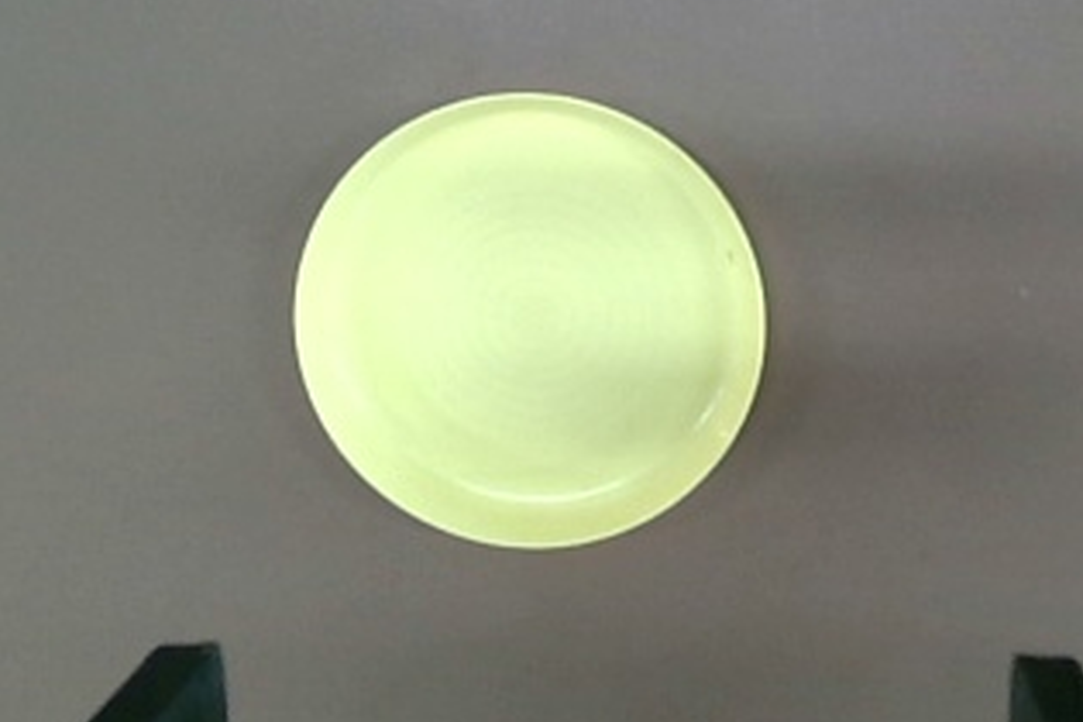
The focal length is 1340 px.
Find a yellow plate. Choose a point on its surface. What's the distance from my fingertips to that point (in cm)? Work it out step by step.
Where the fingertips would meet: pixel (629, 682), depth ~ 16.4 cm
Yellow plate: pixel (527, 280), depth ~ 53.7 cm
Forward = object depth - fingertip depth = 53.7 - 16.4 = 37.3 cm
Right of the fingertips ~ -6.5 cm
Down from the fingertips ~ -2.7 cm
Distance = sqrt(forward**2 + right**2 + down**2) = sqrt(37.3**2 + (-6.5)**2 + (-2.7)**2) = 38.0 cm
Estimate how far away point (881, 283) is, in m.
0.539
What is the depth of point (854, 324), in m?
0.542
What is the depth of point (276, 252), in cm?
53.8
